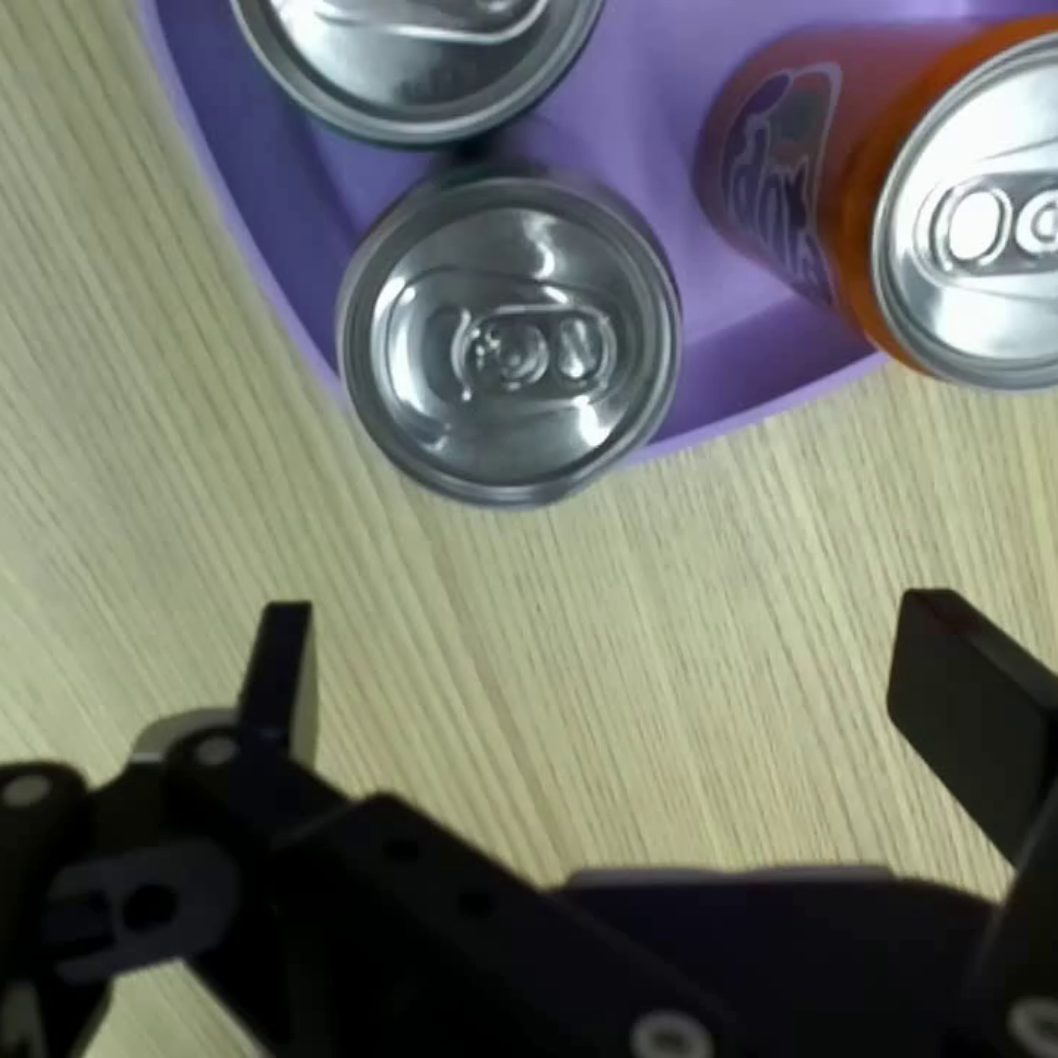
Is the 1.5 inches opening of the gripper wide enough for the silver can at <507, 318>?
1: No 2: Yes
1
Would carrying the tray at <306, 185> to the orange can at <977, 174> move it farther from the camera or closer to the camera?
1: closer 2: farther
1
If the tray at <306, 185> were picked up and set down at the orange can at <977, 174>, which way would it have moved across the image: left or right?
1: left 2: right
2
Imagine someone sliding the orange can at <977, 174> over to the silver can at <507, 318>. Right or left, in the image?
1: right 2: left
2
